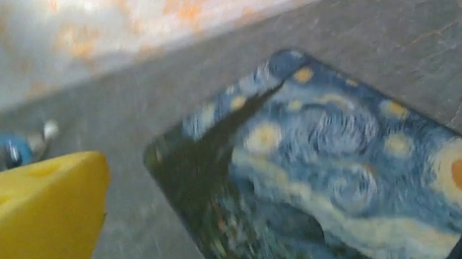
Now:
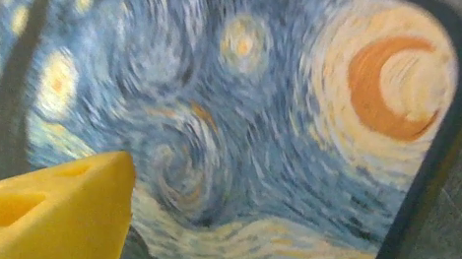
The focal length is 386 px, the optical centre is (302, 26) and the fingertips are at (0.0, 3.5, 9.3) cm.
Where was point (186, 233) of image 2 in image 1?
[350, 220]
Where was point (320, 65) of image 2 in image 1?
[438, 161]
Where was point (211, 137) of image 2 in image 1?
[373, 179]
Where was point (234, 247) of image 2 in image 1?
[381, 229]
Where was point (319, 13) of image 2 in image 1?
[439, 142]
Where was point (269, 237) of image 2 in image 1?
[403, 226]
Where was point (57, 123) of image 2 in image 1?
[260, 157]
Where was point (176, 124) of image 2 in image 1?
[352, 171]
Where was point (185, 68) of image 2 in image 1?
[361, 148]
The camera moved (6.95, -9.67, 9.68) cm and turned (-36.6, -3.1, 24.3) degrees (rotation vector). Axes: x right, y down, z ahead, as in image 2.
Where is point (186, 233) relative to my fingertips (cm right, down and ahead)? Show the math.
Match in image 1: (350, 220)
Lens distortion: small
Corrected for the turn = (350, 220) rotated by (36.6, 3.1, -24.3) degrees = (387, -72)
Shift in y = -72 - 233 = -305 px
Pixels from centre = -72 - 26 = -98 px
Depth = (focal length × move down - pixels from centre × move ahead) / shift = (386 × (-9.67) - (-98) × 9.68) / (-305) = (-3732.62 - (-948.64)) / (-305) = -2783.98 / (-305) = 9.1 cm
Right of the camera = (x - centre x) × depth / focal length = (186 - 302) × 9.1 / 386 = -2.7 cm
Down from the camera = (y - centre y) × depth / focal length = (233 - 26) × 9.1 / 386 = 4.9 cm
From the fingertips = (right, down, depth) - fingertips = (-2.7, 4.9, 9.1) - (0.0, 3.5, 9.3) = (-2.7, 1.4, -0.2) cm
Between the fingers? maybe
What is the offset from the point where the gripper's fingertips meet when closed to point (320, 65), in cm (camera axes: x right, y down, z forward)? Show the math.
Match in image 1: (438, 161)
Lens distortion: small
Corrected for the turn = (438, 161) rotated by (36.6, 3.1, -24.3) degrees = (459, -165)
Shift in y = -165 - 65 = -230 px
Pixels from centre = -165 - 26 = -191 px
Depth = (focal length × move down - pixels from centre × move ahead) / shift = (386 × (-9.67) - (-191) × 9.68) / (-230) = (-3732.62 - (-1848.88)) / (-230) = -1883.74 / (-230) = 8.2 cm
Right of the camera = (x - centre x) × depth / focal length = (320 - 302) × 8.2 / 386 = 0.4 cm
Down from the camera = (y - centre y) × depth / focal length = (65 - 26) × 8.2 / 386 = 0.8 cm
From the fingertips = (right, down, depth) - fingertips = (0.4, 0.8, 8.2) - (0.0, 3.5, 9.3) = (0.4, -2.7, -1.1) cm
Between the fingers? no
